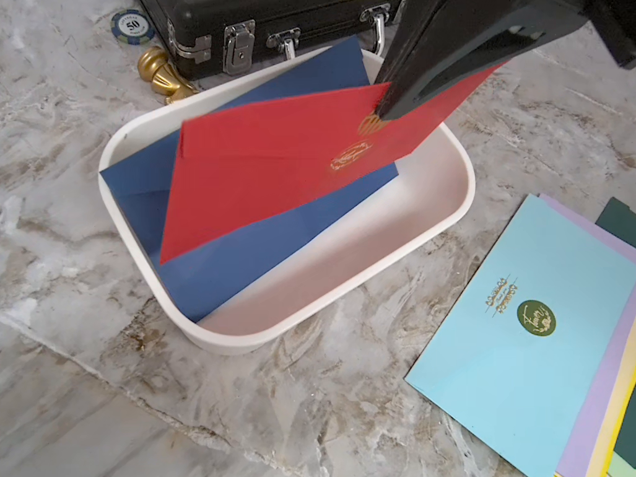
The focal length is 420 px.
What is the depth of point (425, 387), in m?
0.303
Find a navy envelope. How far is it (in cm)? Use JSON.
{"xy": [238, 277], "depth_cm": 29.9}
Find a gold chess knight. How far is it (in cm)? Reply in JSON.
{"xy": [163, 79], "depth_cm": 34.1}
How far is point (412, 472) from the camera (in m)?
0.283
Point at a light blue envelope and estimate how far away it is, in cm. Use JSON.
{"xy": [520, 362], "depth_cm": 32.3}
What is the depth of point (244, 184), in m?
0.198
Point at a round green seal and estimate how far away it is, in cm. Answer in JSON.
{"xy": [535, 318], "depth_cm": 34.1}
